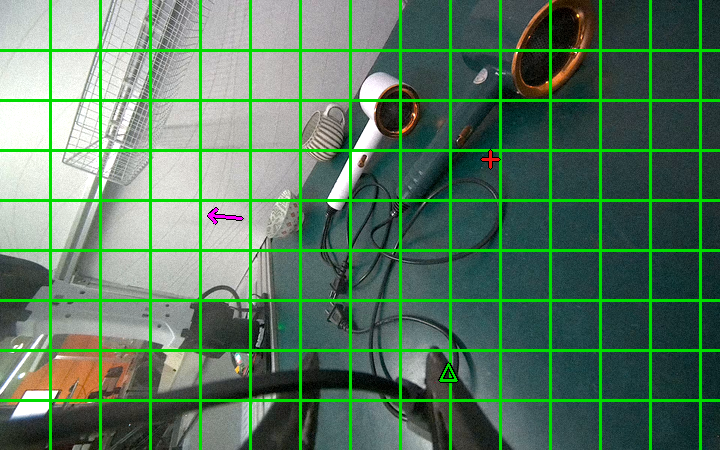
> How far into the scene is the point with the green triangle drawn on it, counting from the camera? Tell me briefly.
About 7.9 cm.
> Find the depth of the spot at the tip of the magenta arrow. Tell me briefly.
72.0 cm or so.
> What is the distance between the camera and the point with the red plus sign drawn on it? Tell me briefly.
The depth is 28.5 cm.
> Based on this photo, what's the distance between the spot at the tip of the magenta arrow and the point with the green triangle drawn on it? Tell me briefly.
Approximately 80.1 cm.
